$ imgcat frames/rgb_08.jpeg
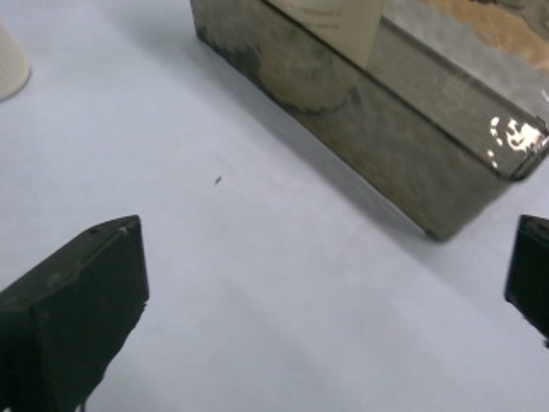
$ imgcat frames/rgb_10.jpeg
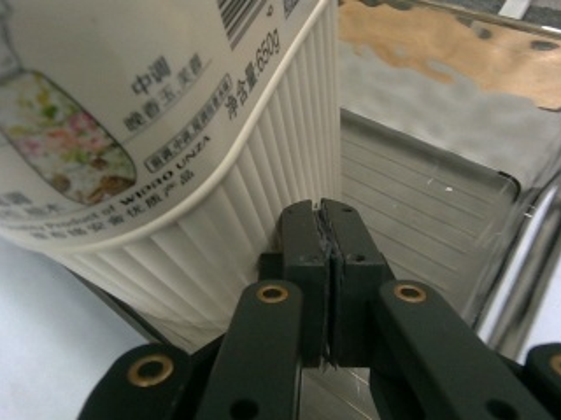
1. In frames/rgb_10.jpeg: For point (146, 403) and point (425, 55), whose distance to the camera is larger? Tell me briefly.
Probably point (425, 55).
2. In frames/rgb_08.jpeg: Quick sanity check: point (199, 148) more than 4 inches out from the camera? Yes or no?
Yes
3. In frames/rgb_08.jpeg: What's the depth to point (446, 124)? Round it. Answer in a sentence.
The camera is 11 inches from point (446, 124).
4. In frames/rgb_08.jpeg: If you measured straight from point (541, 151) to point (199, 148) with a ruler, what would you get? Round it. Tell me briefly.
Close to 8 inches.
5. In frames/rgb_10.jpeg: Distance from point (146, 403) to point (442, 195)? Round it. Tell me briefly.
Roughly 7 inches in a straight line.
